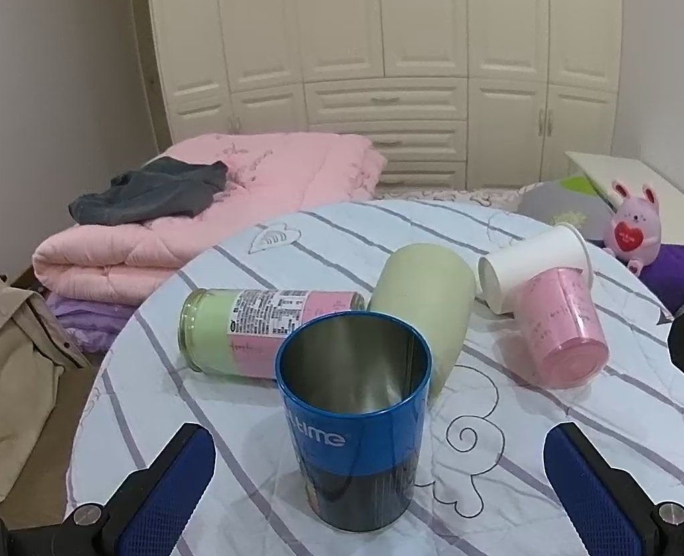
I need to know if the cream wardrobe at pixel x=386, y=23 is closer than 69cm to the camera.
no
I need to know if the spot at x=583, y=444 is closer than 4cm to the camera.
no
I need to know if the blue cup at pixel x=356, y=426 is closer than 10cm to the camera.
no
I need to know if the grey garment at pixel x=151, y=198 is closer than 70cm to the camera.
no
